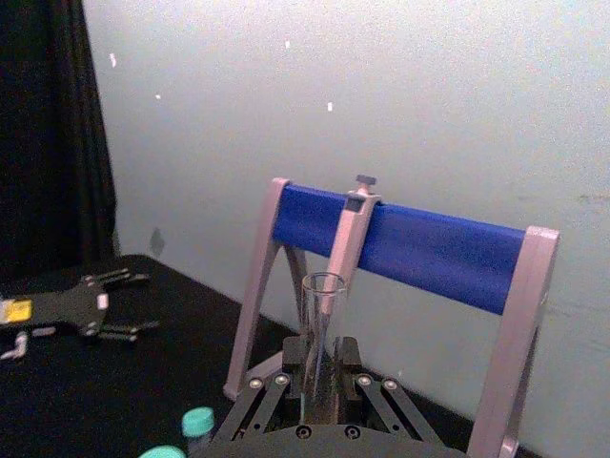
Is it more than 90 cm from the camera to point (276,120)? no
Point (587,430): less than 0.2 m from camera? no
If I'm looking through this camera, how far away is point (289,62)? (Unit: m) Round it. 0.54 m
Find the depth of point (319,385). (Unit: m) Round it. 0.14 m
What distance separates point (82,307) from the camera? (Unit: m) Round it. 0.41 m
